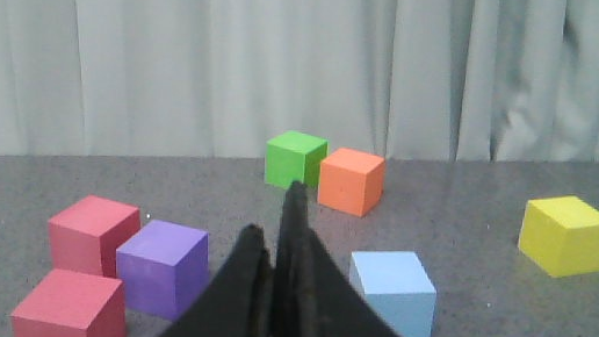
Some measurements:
If tape were laid horizontally from the left edge of the picture, which would it reach only using more tape, the orange cube @ x=351, y=174 or the purple cube @ x=163, y=262?
The orange cube

Would you need to add to the purple cube @ x=163, y=262's x-coordinate to reach the centre's x?
Yes

